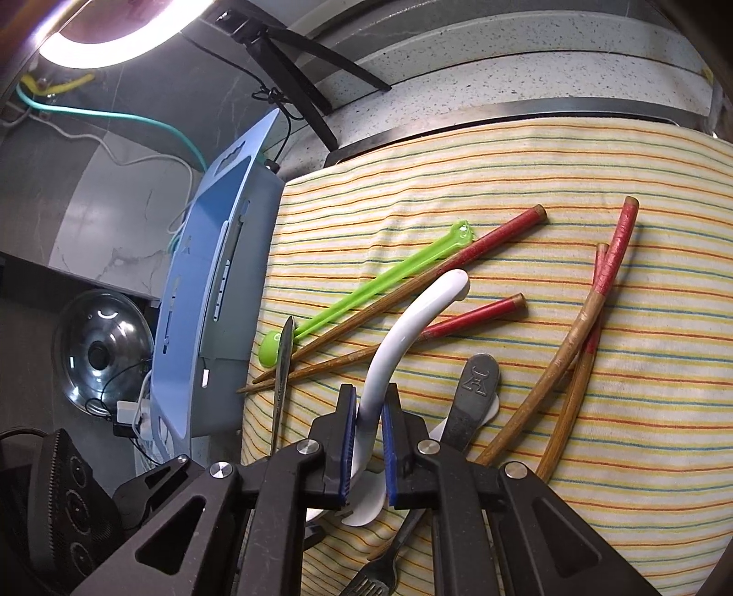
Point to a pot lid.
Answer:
(101, 349)

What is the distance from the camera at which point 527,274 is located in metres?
0.11

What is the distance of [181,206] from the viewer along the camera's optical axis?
46.7 centimetres

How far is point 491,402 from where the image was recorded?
0.349 ft

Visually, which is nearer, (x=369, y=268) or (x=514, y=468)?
(x=514, y=468)

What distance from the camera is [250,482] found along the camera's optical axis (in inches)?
2.63

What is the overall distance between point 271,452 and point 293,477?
0.399 ft

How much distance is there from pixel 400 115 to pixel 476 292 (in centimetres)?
22.1

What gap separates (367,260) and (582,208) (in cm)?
11.9

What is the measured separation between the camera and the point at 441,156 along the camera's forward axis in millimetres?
144

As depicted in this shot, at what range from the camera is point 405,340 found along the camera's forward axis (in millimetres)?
96

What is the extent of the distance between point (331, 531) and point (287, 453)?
0.11 meters

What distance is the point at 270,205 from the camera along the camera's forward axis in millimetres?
229

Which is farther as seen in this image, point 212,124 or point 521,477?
point 212,124

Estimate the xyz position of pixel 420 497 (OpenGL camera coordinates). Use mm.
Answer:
(14, -49, -66)

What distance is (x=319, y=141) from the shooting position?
0.30 meters

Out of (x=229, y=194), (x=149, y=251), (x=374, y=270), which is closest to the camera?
(x=374, y=270)

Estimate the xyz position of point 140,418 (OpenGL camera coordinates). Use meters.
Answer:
(-0.469, -0.205, -0.415)

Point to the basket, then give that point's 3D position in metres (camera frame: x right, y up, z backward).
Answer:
[206, 298], at (-0.120, 0.015, -0.186)
